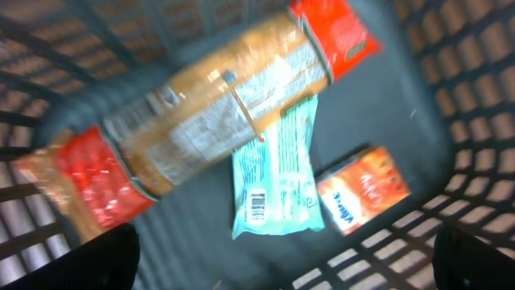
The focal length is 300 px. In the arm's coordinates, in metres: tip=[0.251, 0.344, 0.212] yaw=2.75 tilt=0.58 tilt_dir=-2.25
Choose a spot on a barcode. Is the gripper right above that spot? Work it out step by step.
Barcode: at (257, 199)
Spot straight below the gripper: (245, 192)
Gap right in the picture ~ 0.009 m
Gap up in the picture ~ -0.006 m
Picture right, in the arm's axes = (cos(yaw), sin(yaw)) = (cos(2.75), sin(2.75)) = (-0.924, 0.382)
Picture up, in the arm's axes = (-sin(yaw), cos(yaw)) = (-0.382, -0.924)
Move = gap right * picture right + gap up * picture up = 0.009 * (-0.924, 0.382) + (-0.006) * (-0.382, -0.924) = (-0.006, 0.009) m
Goal = tip + move = (0.251, 0.344) + (-0.006, 0.009) = (0.245, 0.353) m
Length of the move = sqrt((-0.006)**2 + 0.009**2) = 0.011 m
Lined up (within 0.02 m)? 0.011 < 0.02, so yes
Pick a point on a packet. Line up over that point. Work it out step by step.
Packet: at (275, 192)
Spot straight below the gripper: (245, 192)
Gap right in the picture ~ 0.025 m
Gap up in the picture ~ 0.000 m
Picture right, in the arm's axes = (cos(yaw), sin(yaw)) = (cos(2.75), sin(2.75)) = (-0.924, 0.382)
Picture up, in the arm's axes = (-sin(yaw), cos(yaw)) = (-0.382, -0.924)
Move = gap right * picture right + gap up * picture up = 0.025 * (-0.924, 0.382) + 0.000 * (-0.382, -0.924) = (-0.023, 0.010) m
Goal = tip + move = (0.251, 0.344) + (-0.023, 0.010) = (0.228, 0.354) m
Length of the move = sqrt((-0.023)**2 + 0.010**2) = 0.025 m
Lined up before moving (within 0.02 m)? 0.025 >= 0.02, so no
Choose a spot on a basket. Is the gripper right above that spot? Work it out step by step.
Basket: at (460, 98)
Spot straight below the gripper: (245, 192)
Gap right in the picture ~ 0.194 m
Gap up in the picture ~ 0.086 m
Picture right, in the arm's axes = (cos(yaw), sin(yaw)) = (cos(2.75), sin(2.75)) = (-0.924, 0.382)
Picture up, in the arm's axes = (-sin(yaw), cos(yaw)) = (-0.382, -0.924)
Move = gap right * picture right + gap up * picture up = 0.194 * (-0.924, 0.382) + 0.086 * (-0.382, -0.924) = (-0.212, -0.005) m
Goal = tip + move = (0.251, 0.344) + (-0.212, -0.005) = (0.039, 0.339) m
Length of the move = sqrt((-0.212)**2 + (-0.005)**2) = 0.212 m
Lined up (within 0.02 m)? 0.212 >= 0.02, so no
